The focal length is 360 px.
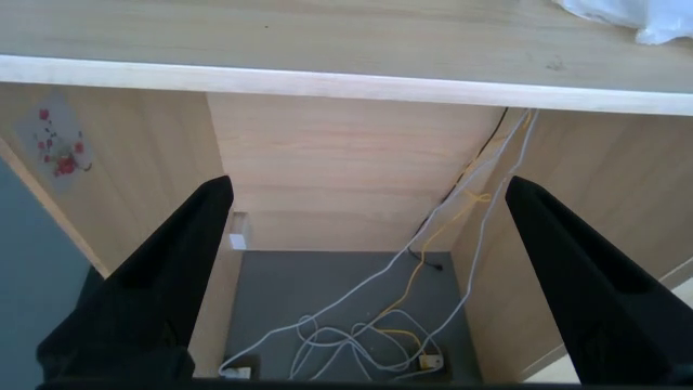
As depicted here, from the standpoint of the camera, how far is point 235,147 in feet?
3.003

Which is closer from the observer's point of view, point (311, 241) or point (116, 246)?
point (116, 246)

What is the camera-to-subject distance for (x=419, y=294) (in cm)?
122.0

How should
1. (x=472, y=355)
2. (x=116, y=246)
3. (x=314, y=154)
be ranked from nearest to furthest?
(x=116, y=246)
(x=314, y=154)
(x=472, y=355)

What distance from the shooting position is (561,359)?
778 mm

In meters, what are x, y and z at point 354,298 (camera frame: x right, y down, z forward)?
(0.022, 0.311, 1.197)

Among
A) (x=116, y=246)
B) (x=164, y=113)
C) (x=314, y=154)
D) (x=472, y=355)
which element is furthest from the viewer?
(x=472, y=355)

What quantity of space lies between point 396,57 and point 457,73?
0.049 meters

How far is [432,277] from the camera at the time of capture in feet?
4.134

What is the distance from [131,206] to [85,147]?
11.7 cm

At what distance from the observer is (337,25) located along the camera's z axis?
321 mm

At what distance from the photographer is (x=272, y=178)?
3.305 feet

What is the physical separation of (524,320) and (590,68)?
74.8 cm

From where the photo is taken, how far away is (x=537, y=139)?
0.843 m

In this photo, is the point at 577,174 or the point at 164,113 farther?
the point at 577,174

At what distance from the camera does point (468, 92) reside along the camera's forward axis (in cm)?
28.0

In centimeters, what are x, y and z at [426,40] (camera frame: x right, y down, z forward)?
(6.8, -14.2, 31.6)

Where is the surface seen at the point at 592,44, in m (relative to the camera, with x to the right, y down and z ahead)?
(0.224, -0.146, 0.333)

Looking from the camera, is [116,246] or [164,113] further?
[164,113]

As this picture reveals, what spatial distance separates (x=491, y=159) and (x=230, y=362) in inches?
36.46

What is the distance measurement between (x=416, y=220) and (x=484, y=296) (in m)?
0.303

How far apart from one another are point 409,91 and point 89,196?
37.5cm

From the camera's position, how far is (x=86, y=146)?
406 mm
